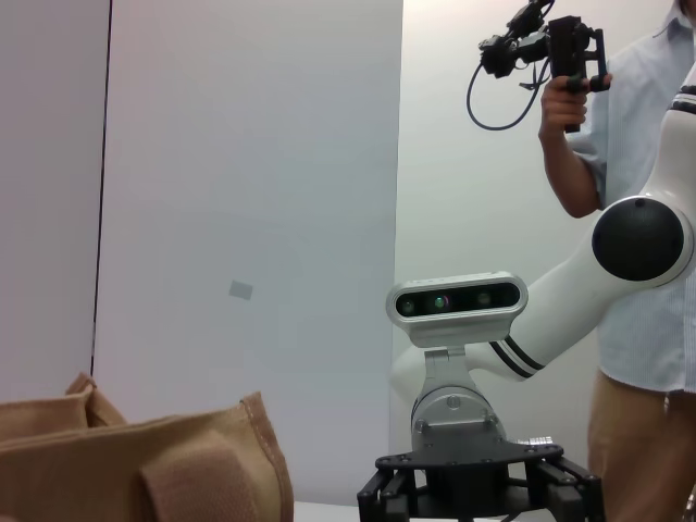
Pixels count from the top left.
**From this vantage point, how far off is pixel [437, 109]?**
1.57m

**From this vantage point, how far off is pixel [224, 346]?**
0.86m

**From this vantage point, how far off is pixel [362, 430]?**
0.83m

**From this vantage point, how far off is pixel [418, 24]?**
1.62m

**From this vantage point, how far off is pixel [501, 102]?**
1.53m

